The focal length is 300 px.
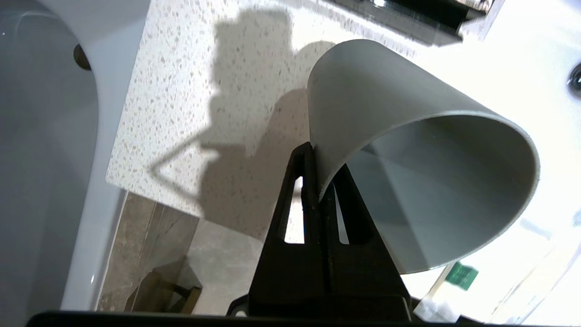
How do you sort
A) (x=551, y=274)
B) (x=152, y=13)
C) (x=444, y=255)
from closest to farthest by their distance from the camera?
(x=444, y=255), (x=152, y=13), (x=551, y=274)

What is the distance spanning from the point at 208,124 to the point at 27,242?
1247mm

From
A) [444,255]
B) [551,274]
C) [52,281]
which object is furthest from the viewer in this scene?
[52,281]

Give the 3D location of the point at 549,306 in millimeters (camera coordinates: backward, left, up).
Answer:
(-349, -307, -165)

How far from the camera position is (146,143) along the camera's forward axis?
12.61 inches

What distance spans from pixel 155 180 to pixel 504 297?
0.439 meters

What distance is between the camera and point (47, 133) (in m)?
0.959

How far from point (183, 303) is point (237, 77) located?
1.370 meters

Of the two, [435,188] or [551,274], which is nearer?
[435,188]

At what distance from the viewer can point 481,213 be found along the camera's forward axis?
0.411 ft

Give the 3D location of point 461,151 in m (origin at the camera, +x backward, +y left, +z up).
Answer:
(-0.138, -0.080, 0.008)

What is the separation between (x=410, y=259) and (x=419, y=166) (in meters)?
0.052

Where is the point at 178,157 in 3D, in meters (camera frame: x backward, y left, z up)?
(-0.323, 0.124, 0.011)

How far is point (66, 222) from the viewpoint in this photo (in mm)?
1034

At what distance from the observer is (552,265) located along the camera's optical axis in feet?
1.095

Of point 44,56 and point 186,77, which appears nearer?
point 186,77

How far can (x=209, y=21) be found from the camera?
0.286 m

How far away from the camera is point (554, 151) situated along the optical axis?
31.0 centimetres

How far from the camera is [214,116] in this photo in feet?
1.020

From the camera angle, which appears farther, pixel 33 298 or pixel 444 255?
pixel 33 298

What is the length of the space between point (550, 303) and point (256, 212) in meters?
0.363

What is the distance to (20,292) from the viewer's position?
1152 millimetres

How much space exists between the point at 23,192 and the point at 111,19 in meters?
0.908
